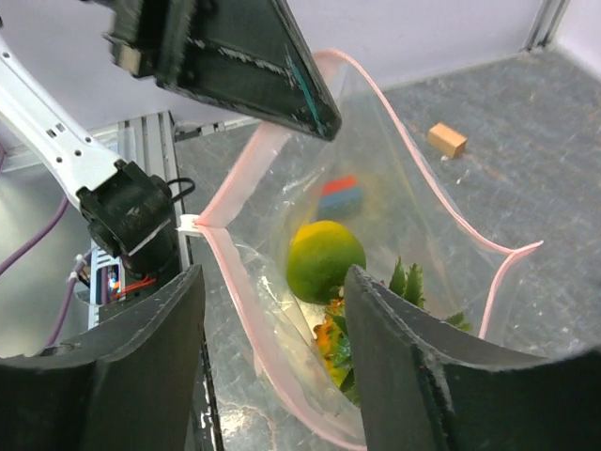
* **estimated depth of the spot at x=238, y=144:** 64.4 cm.
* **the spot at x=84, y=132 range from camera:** 39.6 cm.
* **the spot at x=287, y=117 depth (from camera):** 19.3 cm.
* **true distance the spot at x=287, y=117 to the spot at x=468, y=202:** 42.1 cm.
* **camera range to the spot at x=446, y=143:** 58.7 cm.
